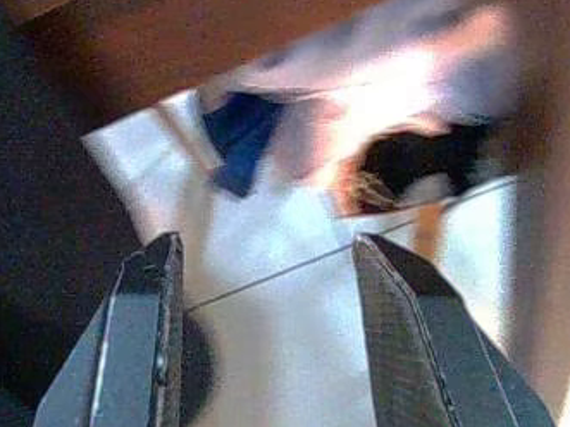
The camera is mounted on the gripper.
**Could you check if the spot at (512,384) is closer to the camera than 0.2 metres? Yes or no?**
Yes.

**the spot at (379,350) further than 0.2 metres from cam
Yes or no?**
No.

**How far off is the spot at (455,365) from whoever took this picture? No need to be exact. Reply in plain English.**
The distance from the camera to the spot at (455,365) is 0.08 metres.

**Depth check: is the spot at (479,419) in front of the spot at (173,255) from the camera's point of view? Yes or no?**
Yes.

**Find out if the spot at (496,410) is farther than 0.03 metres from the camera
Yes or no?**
Yes.

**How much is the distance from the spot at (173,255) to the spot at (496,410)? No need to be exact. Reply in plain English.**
The actual distance between the spot at (173,255) and the spot at (496,410) is close to 0.05 metres.

